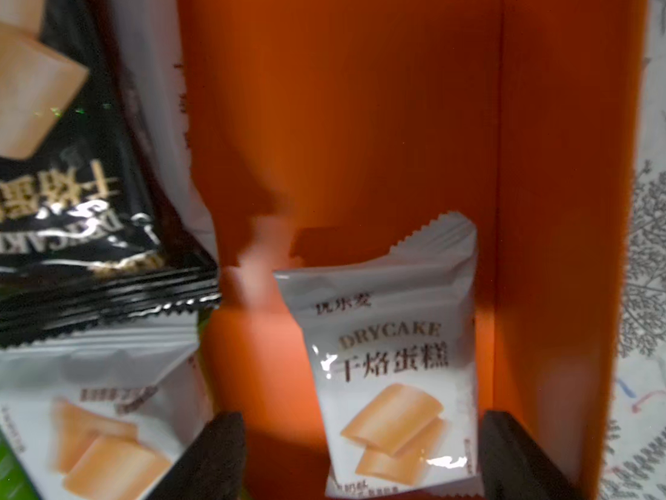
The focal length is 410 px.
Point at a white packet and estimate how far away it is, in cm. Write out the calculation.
Position in the image: (390, 373)
Endpoints: (309, 361), (474, 351)
Size in the image = sqrt((474 - 309)**2 + (361 - 351)**2) = 165 px
True size ~ 4.4 cm
Distance from the camera = focal length * true size / size in the image = 410 * 4.4 / 165 = 10.9 cm
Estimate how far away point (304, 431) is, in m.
0.136
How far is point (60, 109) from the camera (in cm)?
7.7
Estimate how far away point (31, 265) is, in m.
0.086
